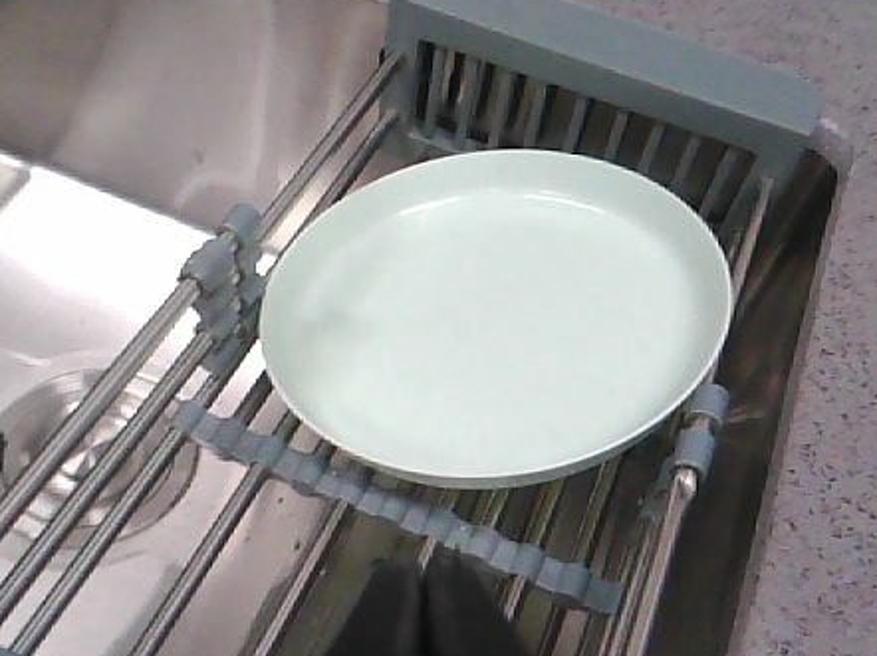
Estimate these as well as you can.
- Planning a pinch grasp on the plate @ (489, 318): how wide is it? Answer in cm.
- about 17.7 cm
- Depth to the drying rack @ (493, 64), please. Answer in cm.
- about 44.2 cm
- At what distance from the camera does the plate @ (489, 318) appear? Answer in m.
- about 0.402 m
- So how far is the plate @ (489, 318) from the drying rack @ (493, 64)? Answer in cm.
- about 12.3 cm
